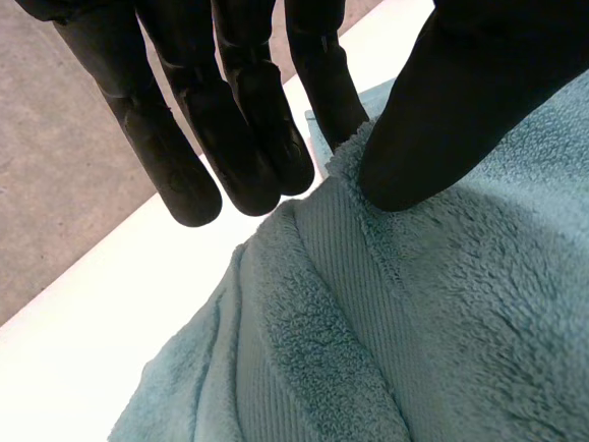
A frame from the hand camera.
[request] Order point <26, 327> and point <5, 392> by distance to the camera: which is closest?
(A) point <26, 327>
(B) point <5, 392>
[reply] B
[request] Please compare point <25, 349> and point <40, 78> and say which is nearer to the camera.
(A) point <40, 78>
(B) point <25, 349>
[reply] B
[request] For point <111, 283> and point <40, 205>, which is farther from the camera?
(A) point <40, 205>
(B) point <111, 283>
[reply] A
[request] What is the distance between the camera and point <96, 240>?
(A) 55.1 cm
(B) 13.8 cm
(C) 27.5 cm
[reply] A
